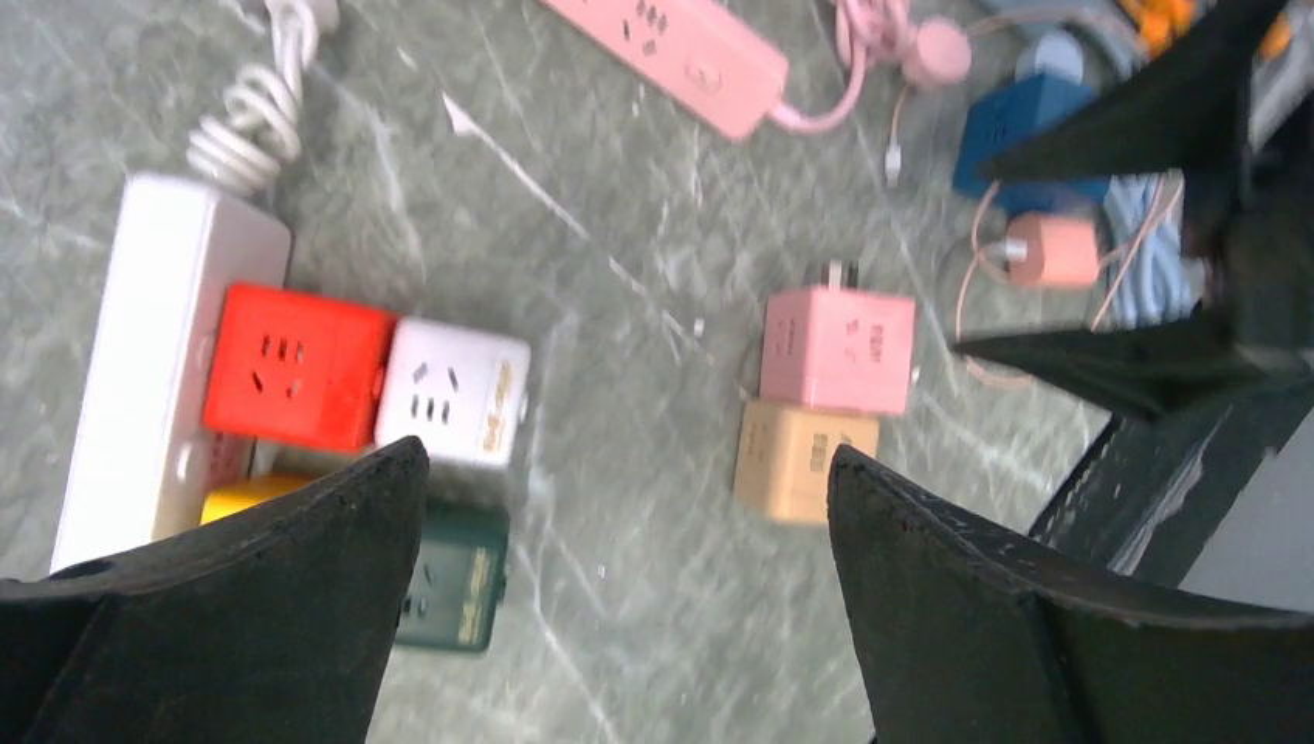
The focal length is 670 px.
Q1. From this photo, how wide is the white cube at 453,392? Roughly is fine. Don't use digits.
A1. two inches

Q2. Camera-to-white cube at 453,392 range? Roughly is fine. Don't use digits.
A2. eleven inches

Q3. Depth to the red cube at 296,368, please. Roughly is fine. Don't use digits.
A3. ten inches

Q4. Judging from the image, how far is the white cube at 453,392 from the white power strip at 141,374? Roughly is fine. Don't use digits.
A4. four inches

